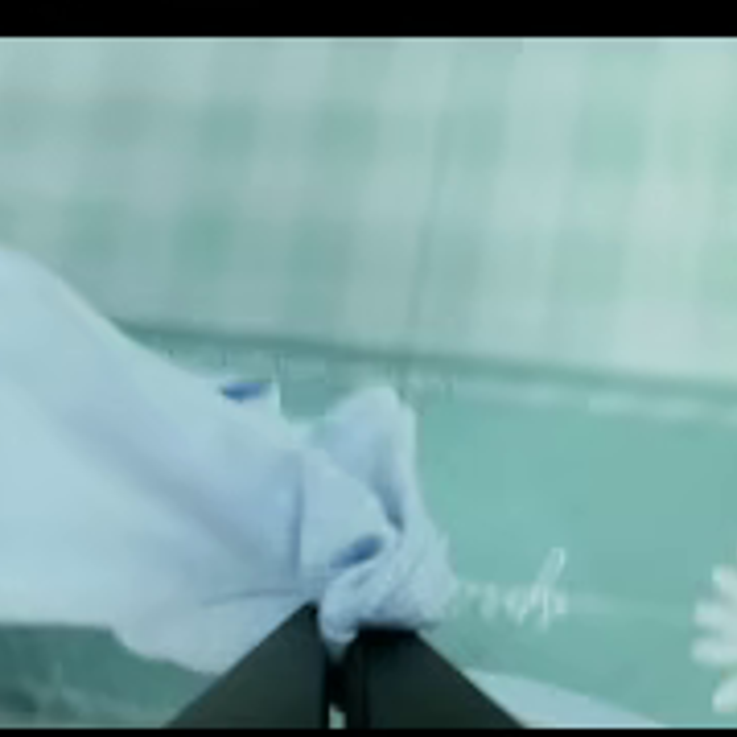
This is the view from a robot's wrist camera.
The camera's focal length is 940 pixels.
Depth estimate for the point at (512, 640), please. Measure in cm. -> 50.4 cm
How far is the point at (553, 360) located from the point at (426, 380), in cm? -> 7.3 cm
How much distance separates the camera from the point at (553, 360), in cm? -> 53.8 cm
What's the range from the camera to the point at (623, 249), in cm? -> 54.7 cm
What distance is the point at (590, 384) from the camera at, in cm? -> 53.0 cm
